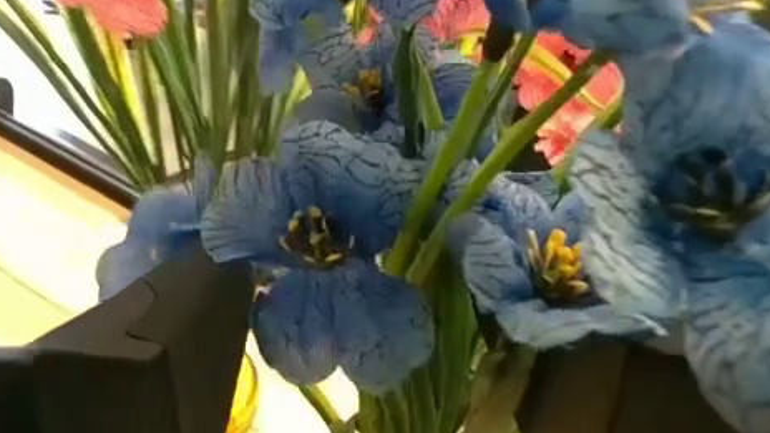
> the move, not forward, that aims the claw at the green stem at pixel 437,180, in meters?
right: 0.009m; up: 0.017m
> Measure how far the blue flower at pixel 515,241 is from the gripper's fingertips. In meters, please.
0.031m
